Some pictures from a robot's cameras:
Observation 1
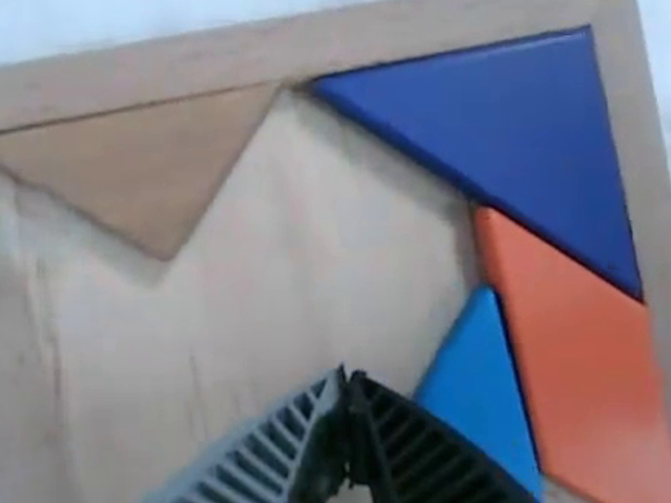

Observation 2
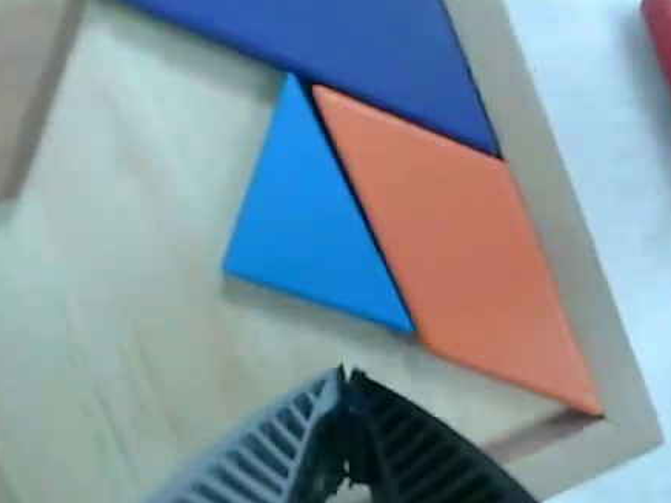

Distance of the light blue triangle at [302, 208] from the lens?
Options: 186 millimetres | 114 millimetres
114 millimetres
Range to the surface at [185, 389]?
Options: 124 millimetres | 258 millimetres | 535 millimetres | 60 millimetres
124 millimetres
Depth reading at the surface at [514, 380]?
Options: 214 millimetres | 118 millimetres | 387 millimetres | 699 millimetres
118 millimetres
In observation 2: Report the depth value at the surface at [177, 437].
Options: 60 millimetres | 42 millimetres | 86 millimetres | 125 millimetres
125 millimetres
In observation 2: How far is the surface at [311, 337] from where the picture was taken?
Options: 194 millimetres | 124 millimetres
124 millimetres
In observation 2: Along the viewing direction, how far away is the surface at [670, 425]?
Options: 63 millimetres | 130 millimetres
130 millimetres
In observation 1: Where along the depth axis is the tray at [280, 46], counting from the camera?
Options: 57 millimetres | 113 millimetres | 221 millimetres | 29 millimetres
113 millimetres
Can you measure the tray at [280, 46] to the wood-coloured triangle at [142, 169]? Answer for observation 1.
29 millimetres
